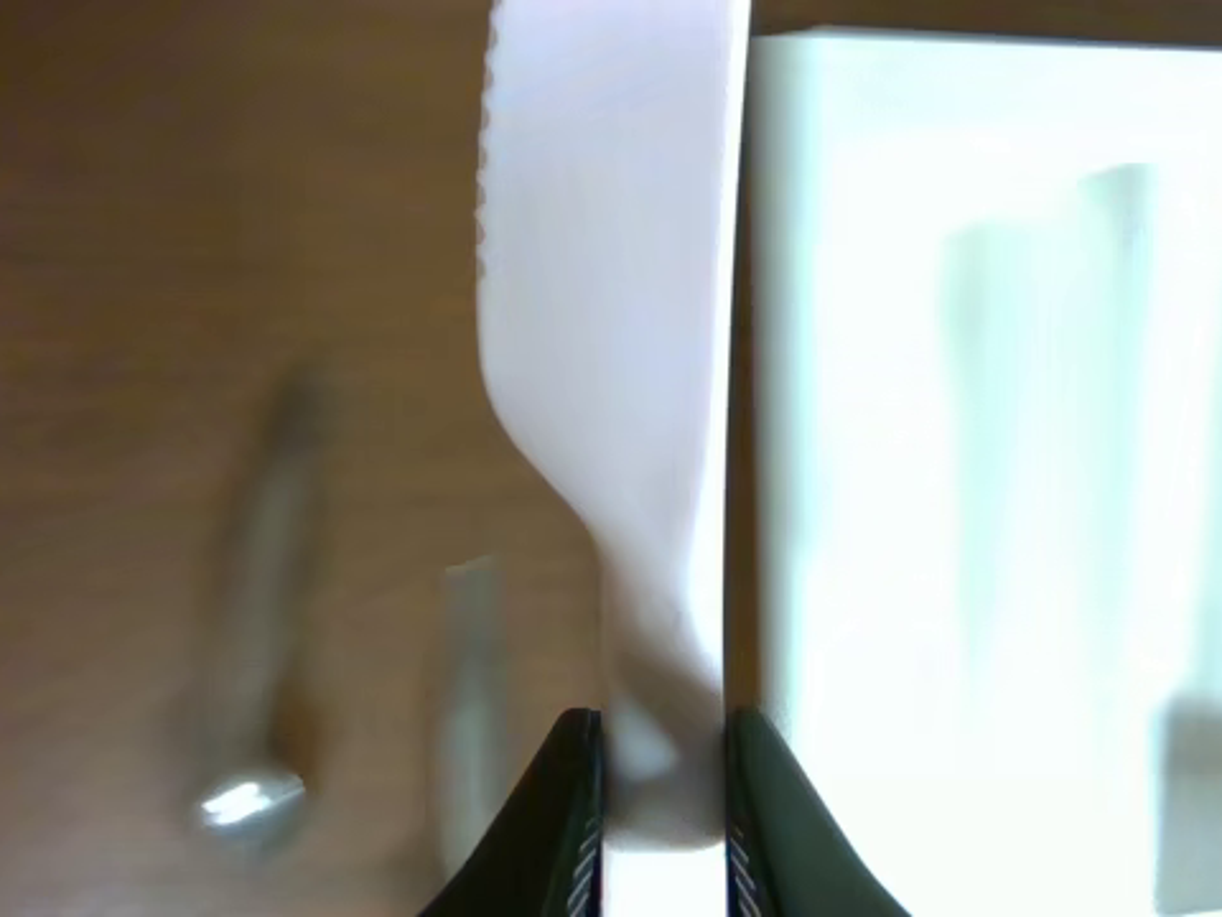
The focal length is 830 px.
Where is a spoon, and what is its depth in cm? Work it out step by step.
Pixel: (253, 790)
Edge pixels: (245, 852), (288, 378)
Size in the image = √((288 − 245)² + (852 − 378)²) = 476 px
Physical size ≈ 13.0 cm
Distance from the camera = focal length × physical size ÷ size in the image = 830 × 13.0 ÷ 476 = 22.7 cm
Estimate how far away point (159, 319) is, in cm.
20.5
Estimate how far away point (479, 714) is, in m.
0.229
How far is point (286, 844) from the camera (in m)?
0.225
